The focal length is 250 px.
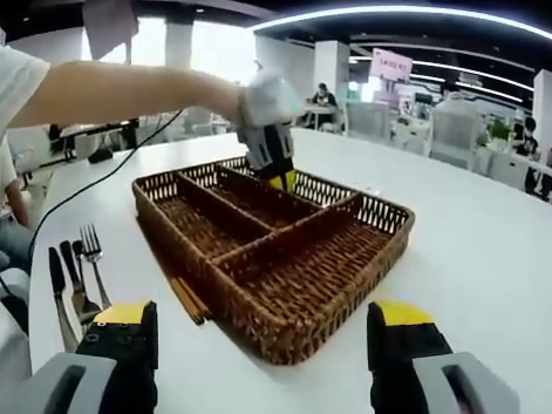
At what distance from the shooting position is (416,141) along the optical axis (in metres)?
1.836

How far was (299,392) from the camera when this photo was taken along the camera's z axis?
13.6 centimetres

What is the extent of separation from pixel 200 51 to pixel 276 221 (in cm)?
459.6

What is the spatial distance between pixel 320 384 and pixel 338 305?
6.1 centimetres

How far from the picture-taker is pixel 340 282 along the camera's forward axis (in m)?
0.241

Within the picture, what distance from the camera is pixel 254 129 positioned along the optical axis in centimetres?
34.4

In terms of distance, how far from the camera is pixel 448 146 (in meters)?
1.414

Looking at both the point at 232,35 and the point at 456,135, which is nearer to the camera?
the point at 456,135

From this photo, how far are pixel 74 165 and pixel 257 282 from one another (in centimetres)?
75.5

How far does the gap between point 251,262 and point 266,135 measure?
0.207m

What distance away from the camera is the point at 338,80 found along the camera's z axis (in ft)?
15.364

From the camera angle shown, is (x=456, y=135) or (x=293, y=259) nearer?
(x=293, y=259)

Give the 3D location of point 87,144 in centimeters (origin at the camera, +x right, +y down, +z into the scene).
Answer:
(-182.2, -60.3, 184.5)

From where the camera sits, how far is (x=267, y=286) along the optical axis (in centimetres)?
23.3

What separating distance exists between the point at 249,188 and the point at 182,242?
0.195 metres

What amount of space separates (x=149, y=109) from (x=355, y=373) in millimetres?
369

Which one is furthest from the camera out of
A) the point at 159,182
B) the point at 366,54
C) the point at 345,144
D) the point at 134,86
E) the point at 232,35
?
the point at 366,54

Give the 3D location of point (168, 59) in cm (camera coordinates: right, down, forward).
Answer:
(-180.1, -253.7, 340.6)

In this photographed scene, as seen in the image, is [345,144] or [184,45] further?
[184,45]

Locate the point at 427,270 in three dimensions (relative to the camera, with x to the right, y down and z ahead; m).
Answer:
(0.188, 0.078, 0.259)

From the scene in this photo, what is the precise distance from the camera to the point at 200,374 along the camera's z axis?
14.3 cm

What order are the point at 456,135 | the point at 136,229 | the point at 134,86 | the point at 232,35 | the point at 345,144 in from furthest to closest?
the point at 232,35 → the point at 456,135 → the point at 345,144 → the point at 136,229 → the point at 134,86

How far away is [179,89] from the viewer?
0.946ft
